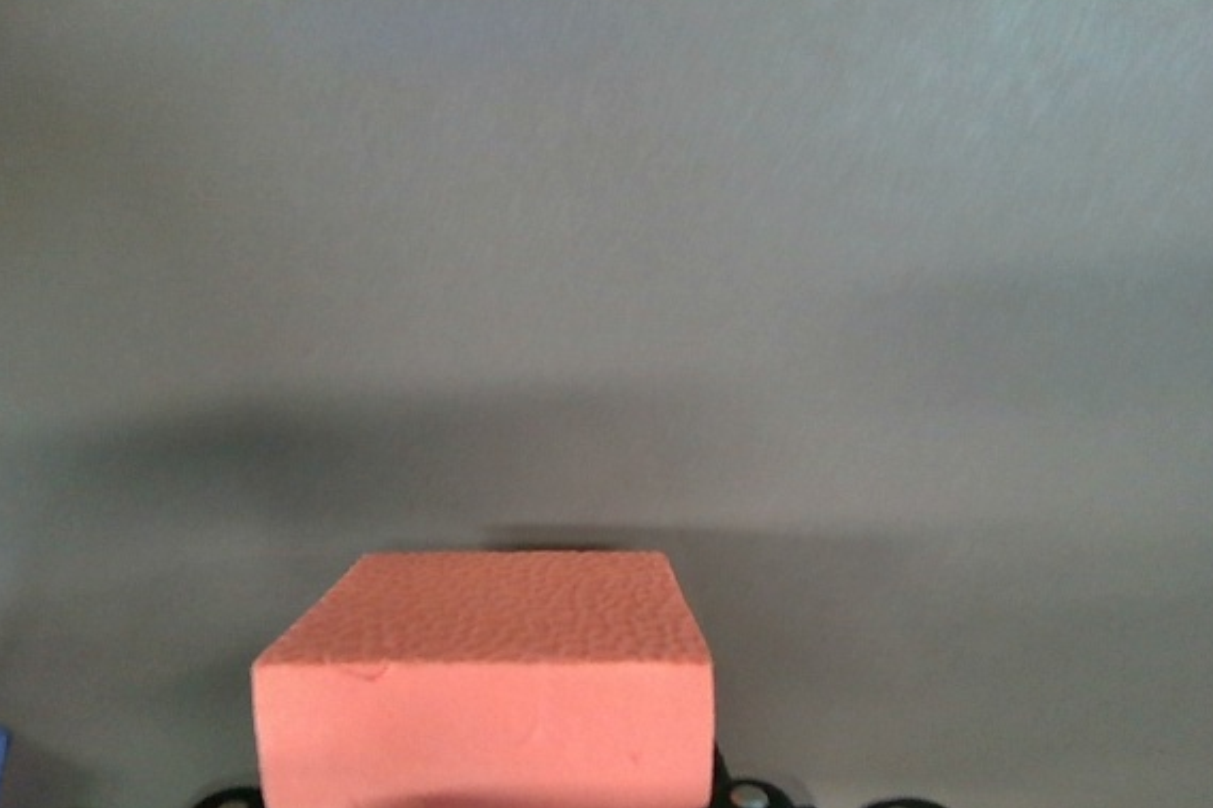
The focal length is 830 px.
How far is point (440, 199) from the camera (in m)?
0.18
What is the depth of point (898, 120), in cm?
16.3
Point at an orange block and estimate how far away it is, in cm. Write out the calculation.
Pixel: (487, 700)
Edge pixels: (252, 686), (712, 683)
Size in pixels = sqrt((712 - 252)^2 + (686 - 683)^2) = 460 px
True size ≈ 6.0 cm
Distance from the camera = focal length * true size / size in pixels = 830 * 6.0 / 460 = 10.8 cm
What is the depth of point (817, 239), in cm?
17.0
